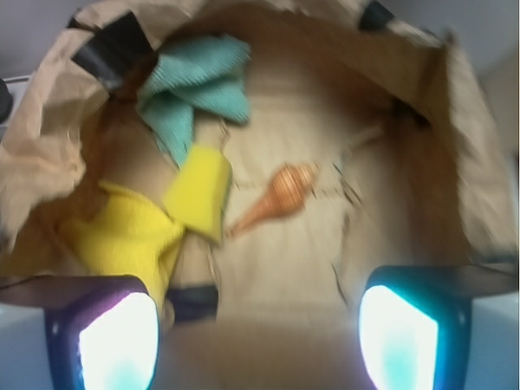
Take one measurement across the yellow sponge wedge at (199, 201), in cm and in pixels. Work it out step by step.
Physical size ≈ 5.8 cm
Edge pixels: (187, 228), (222, 154)
Apparent size = sqrt((222 - 187)^2 + (228 - 154)^2) = 82 px
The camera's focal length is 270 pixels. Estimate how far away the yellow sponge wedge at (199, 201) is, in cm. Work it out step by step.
Depth = focal length * physical size / apparent size = 270 * 5.8 / 82 = 19.1 cm
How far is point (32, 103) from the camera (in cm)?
11.7
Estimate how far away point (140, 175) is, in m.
0.214
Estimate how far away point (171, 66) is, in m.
0.172
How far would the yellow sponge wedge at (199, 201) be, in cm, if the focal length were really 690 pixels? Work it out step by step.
Depth = focal length * physical size / apparent size = 690 * 5.8 / 82 = 48.8 cm
